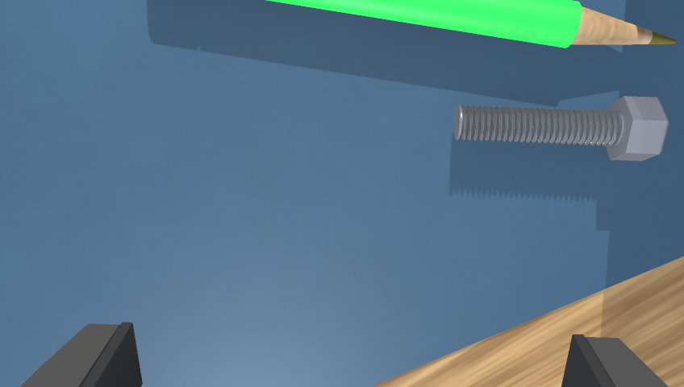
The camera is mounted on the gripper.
the bolt @ column 612, row 129 depth (from camera): 15 centimeters.
the spot at pixel column 57, row 308 depth value: 19 centimeters.
camera-to-spot at pixel column 410, row 40 distance: 16 centimeters.
true distance the bolt @ column 612, row 129 to the spot at pixel column 410, row 40: 6 centimeters.
the spot at pixel column 352, row 19 camera depth: 15 centimeters.
the spot at pixel column 407, row 13 vs the spot at pixel column 246, row 180 nearer: The spot at pixel column 407, row 13.
